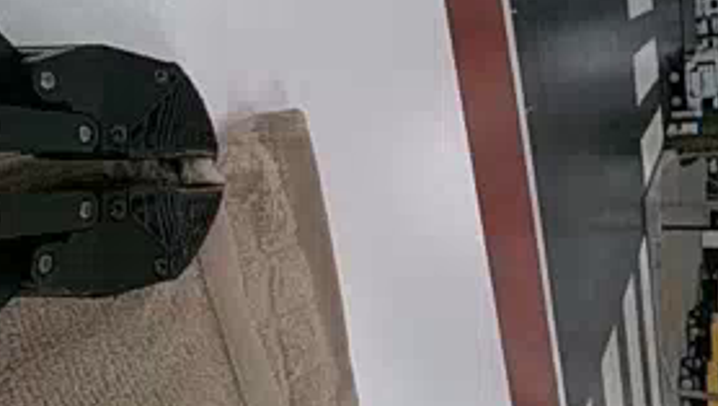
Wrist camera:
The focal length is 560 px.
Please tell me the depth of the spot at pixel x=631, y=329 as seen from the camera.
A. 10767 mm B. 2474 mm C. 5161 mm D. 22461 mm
C
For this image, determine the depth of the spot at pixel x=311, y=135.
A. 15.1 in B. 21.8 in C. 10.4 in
C
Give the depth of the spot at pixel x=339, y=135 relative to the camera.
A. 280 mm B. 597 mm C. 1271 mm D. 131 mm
A
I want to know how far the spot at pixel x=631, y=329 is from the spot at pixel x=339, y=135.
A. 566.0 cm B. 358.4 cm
A
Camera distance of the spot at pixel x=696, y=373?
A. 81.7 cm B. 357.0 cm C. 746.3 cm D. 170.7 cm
C
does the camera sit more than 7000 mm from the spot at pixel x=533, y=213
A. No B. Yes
A
